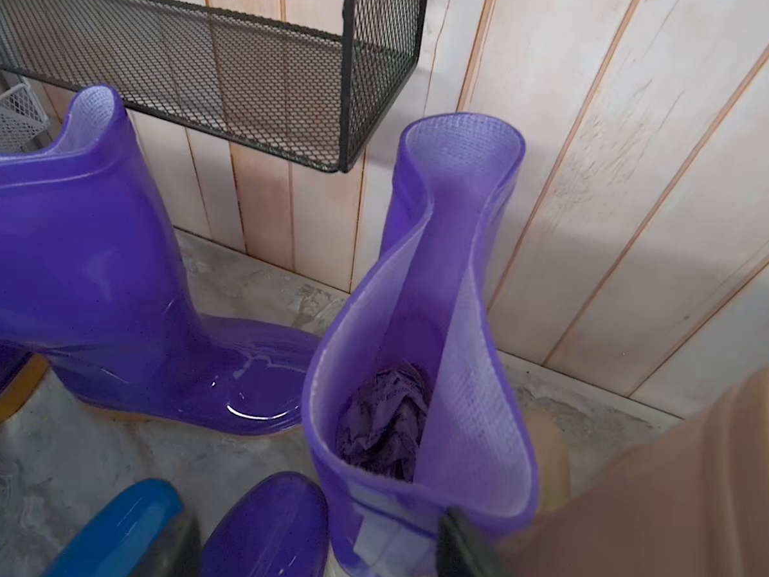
the purple rain boot at pixel 26,250 along-axis offset from the jaw tips:
13.0 centimetres
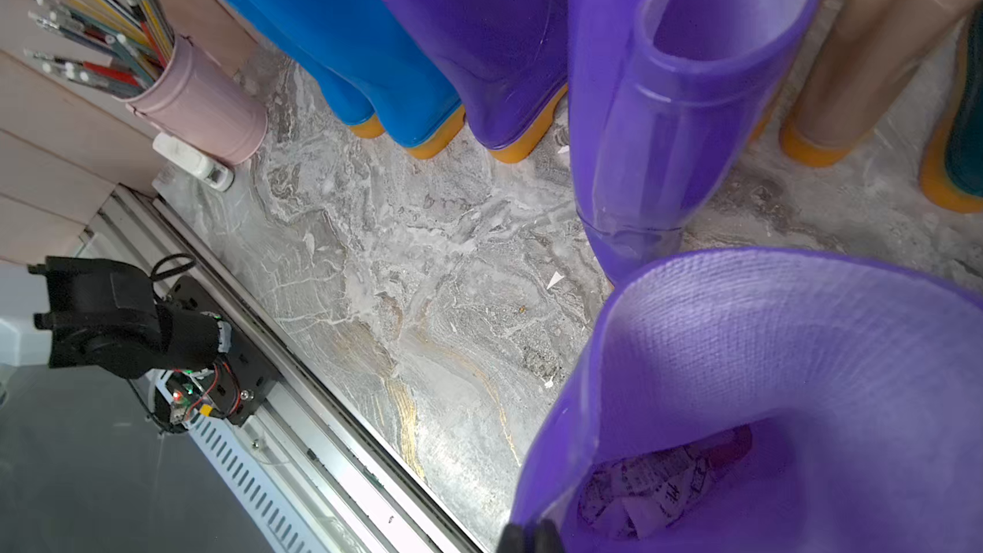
the purple rain boot at pixel 487,31 along-axis offset from the jaw tips:
28.8 centimetres
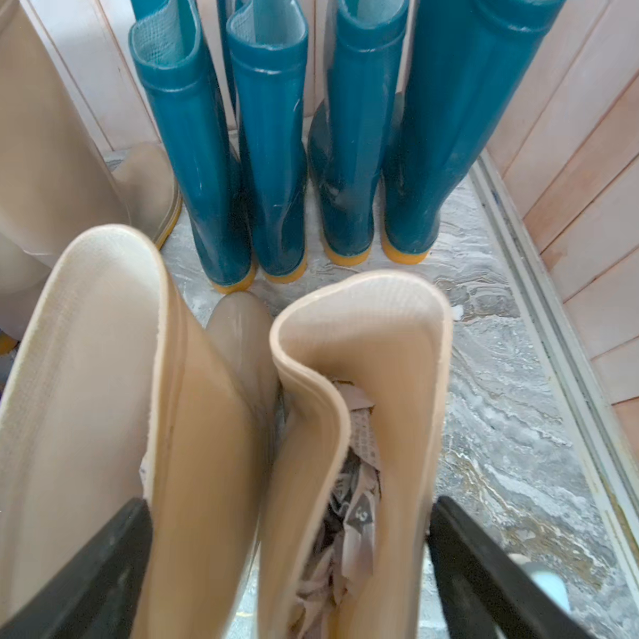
the dark teal boot at pixel 165,36 along-axis offset from the jaw tips:
18.5 centimetres
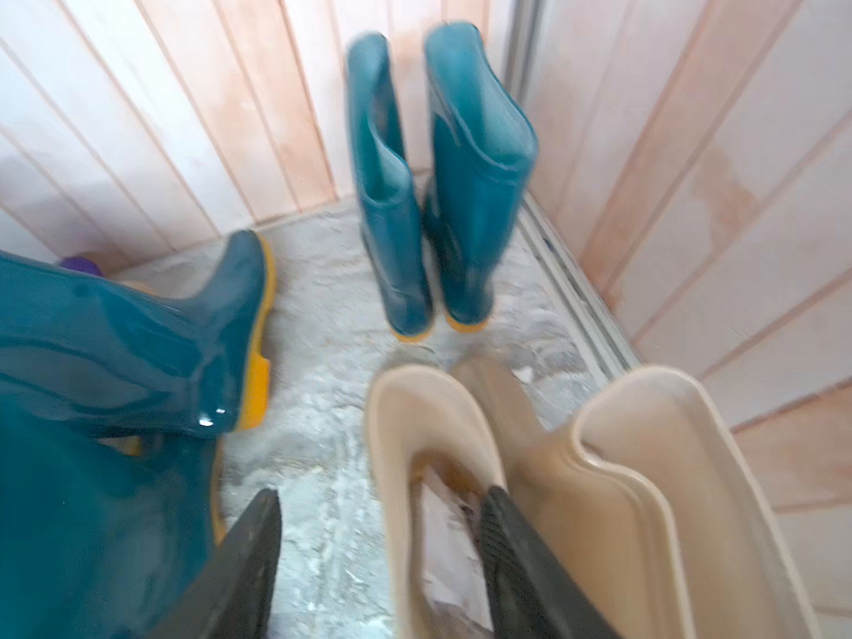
the beige rain boot at pixel 652,425 along-axis offset from the jaw tips:
6.1 centimetres
